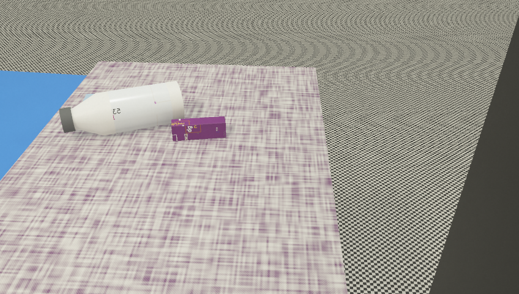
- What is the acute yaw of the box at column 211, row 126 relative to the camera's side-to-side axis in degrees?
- 9°
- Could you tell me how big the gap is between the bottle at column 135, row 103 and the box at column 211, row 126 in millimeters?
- 9 mm
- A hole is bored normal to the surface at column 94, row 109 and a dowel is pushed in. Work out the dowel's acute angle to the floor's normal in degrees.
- 52°
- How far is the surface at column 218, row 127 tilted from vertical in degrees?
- 0°
